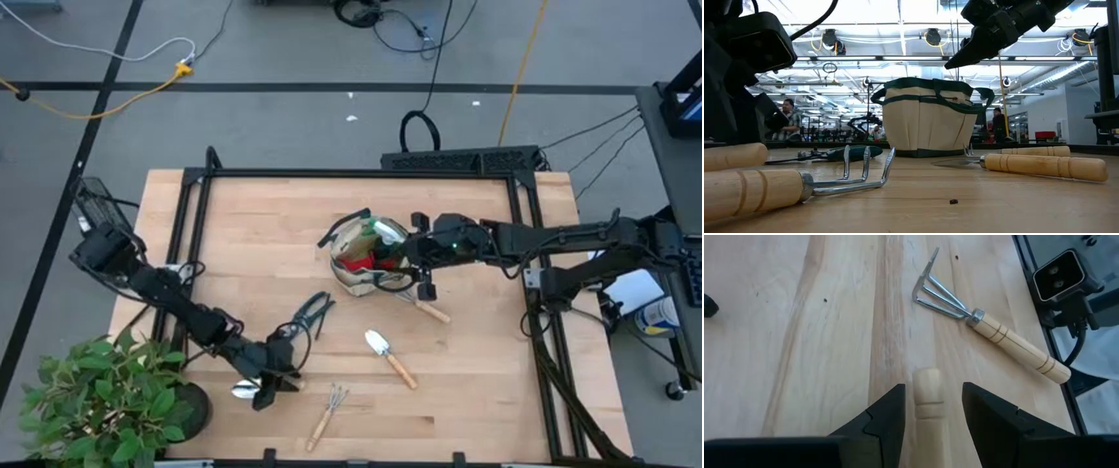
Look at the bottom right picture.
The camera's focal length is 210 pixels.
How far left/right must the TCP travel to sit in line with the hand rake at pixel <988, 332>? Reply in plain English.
My estimate is 5.0 centimeters right.
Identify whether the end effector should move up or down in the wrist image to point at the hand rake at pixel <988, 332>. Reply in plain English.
Move up in the image.
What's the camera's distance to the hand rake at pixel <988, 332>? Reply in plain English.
Somewhere near 16.8 centimeters.
